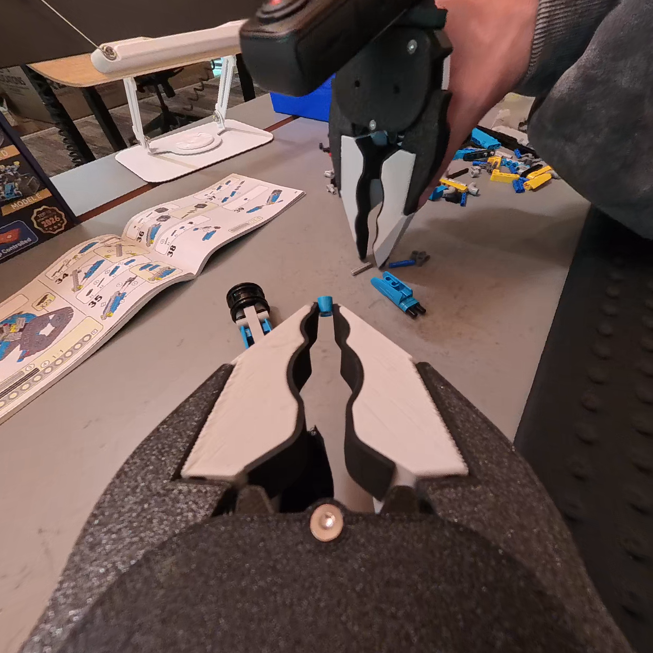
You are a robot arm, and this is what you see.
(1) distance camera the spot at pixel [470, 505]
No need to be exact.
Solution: 56 mm
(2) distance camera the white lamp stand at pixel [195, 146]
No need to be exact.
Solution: 481 mm
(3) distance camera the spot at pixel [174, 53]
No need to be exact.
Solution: 345 mm
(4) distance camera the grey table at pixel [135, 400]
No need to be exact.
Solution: 205 mm
